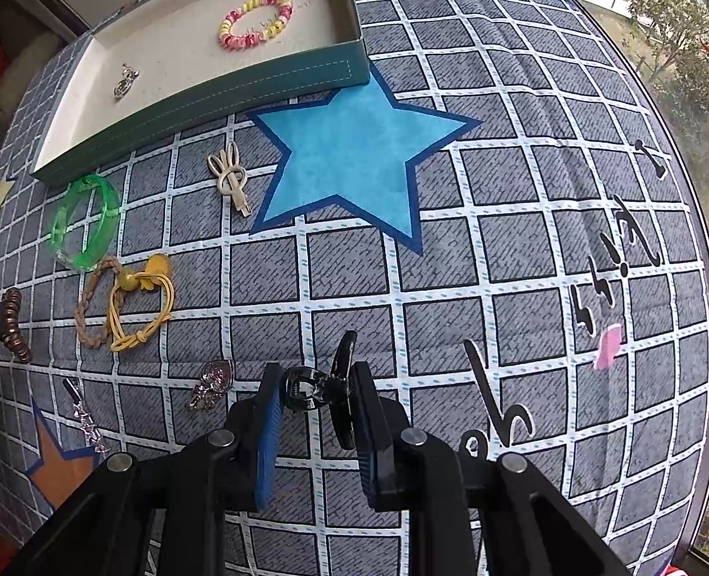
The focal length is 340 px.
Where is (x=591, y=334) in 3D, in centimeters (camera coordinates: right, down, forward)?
(12.2, 2.3, 14.1)

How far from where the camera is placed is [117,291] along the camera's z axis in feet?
0.564

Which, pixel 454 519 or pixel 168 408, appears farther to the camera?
pixel 168 408

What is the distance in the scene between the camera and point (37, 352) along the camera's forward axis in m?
0.186

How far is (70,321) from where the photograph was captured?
7.24 inches

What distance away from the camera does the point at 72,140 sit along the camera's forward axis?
0.220m

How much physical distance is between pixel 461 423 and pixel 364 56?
0.198 metres

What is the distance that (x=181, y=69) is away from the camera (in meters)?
0.206

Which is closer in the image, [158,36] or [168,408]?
[168,408]

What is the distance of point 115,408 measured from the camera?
168 mm

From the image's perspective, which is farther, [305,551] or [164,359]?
[164,359]

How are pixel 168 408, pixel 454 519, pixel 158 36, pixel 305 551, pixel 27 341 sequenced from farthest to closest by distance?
pixel 158 36, pixel 27 341, pixel 168 408, pixel 305 551, pixel 454 519

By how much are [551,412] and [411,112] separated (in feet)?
0.577

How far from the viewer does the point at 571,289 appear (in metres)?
0.146

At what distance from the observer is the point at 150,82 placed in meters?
0.210

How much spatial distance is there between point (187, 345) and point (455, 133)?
0.618 feet

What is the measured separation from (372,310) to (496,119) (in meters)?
0.131

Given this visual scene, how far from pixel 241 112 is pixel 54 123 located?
8.47 inches

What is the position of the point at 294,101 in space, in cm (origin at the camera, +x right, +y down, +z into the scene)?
(-3.5, -11.8, 18.8)

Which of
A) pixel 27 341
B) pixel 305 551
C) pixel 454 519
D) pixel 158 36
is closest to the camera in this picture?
pixel 454 519

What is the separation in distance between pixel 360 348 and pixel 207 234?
10.6cm

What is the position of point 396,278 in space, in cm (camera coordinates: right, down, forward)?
(2.0, -0.5, 16.0)

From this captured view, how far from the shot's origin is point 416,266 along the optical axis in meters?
0.160
